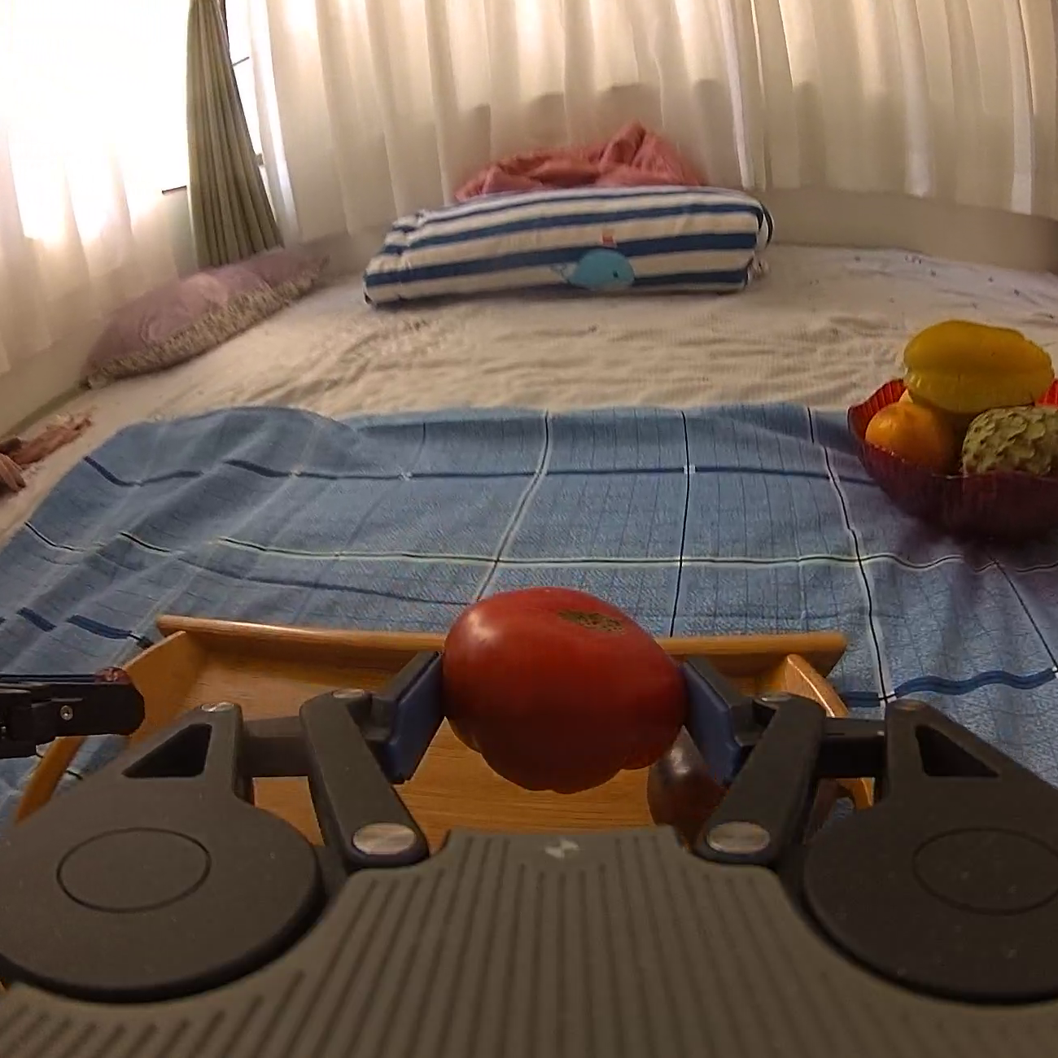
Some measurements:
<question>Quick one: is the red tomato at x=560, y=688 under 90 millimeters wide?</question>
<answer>Yes</answer>
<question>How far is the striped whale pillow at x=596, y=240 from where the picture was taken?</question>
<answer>The striped whale pillow at x=596, y=240 lies at roughly 865 millimeters from the camera.</answer>
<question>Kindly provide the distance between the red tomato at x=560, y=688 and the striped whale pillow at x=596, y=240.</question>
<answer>The red tomato at x=560, y=688 and the striped whale pillow at x=596, y=240 sit about 880 millimeters from each other.</answer>
